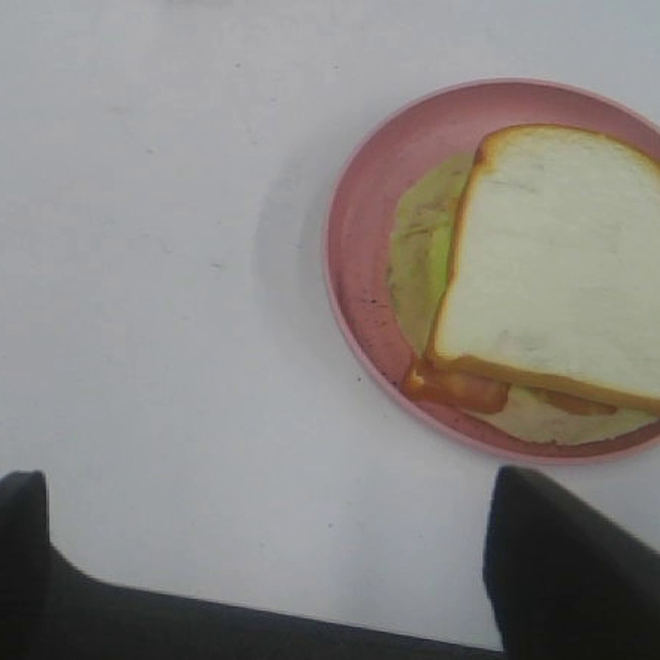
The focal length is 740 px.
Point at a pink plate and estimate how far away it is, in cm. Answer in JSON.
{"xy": [445, 123], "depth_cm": 41.3}
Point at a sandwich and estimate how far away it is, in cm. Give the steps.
Position in the image: (535, 254)
Endpoints: (531, 125), (542, 440)
Size in the image = √((542 - 531)² + (440 - 125)²) = 315 px
Actual size ≈ 15.4 cm
Depth = focal length · actual size / size in the image = 740 · 15.4 / 315 = 36.2 cm
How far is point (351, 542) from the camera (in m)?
0.352
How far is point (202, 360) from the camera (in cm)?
38.2
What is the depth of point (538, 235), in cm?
34.9
